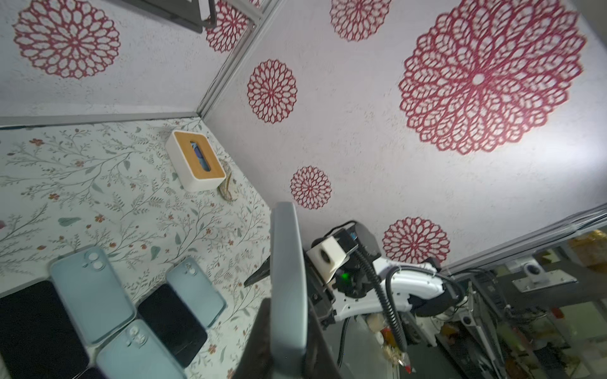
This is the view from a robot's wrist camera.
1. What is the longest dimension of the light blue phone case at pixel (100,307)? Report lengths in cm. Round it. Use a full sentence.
Physically, the light blue phone case at pixel (100,307) is about 15 cm in length.
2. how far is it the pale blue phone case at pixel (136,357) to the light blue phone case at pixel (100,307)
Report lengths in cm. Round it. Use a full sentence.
The pale blue phone case at pixel (136,357) and the light blue phone case at pixel (100,307) are 10 cm apart.
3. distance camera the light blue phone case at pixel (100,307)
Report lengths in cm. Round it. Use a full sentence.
The photo places the light blue phone case at pixel (100,307) at a depth of 38 cm.
